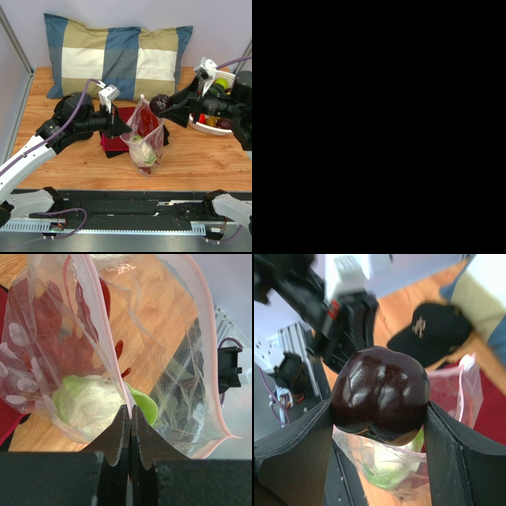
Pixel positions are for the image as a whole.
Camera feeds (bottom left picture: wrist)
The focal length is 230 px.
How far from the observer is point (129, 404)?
5.03 inches

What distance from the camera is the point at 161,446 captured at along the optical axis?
0.277 ft

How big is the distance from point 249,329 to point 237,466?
32.66 inches

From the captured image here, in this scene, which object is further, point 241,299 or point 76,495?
point 241,299

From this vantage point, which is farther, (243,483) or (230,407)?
(230,407)

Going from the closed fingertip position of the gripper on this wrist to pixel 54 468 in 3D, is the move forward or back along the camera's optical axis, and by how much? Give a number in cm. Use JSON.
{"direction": "back", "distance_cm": 11.6}

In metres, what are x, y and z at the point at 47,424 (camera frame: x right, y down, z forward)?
(-0.135, 0.078, 0.396)

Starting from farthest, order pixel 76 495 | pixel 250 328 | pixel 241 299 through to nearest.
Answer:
1. pixel 250 328
2. pixel 241 299
3. pixel 76 495

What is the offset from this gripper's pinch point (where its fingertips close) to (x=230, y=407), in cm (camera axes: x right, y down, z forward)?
(29.2, 5.7, 48.4)

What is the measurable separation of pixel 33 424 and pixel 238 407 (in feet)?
1.808

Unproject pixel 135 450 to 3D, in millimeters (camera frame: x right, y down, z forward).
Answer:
(3, 25, 79)

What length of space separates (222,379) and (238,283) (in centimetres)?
35.2

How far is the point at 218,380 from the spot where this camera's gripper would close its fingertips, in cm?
38.3

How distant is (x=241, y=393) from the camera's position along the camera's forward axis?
0.676 metres

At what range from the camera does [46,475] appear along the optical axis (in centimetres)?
3.2

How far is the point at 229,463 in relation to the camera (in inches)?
1.29

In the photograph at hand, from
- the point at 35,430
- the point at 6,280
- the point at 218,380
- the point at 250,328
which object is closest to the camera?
the point at 35,430

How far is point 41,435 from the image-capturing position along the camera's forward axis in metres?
0.387

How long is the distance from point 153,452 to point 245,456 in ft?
2.146

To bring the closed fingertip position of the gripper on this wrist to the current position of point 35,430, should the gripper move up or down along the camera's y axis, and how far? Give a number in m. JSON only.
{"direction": "down", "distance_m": 0.065}

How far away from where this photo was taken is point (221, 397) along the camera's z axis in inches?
24.61

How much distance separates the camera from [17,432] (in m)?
0.371

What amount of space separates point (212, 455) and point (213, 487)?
58.9 cm

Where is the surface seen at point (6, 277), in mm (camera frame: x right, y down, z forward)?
(-221, -190, 424)

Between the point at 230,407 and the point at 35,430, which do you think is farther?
the point at 230,407

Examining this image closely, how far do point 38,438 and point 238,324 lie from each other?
69.6cm

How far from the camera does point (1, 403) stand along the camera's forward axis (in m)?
0.333
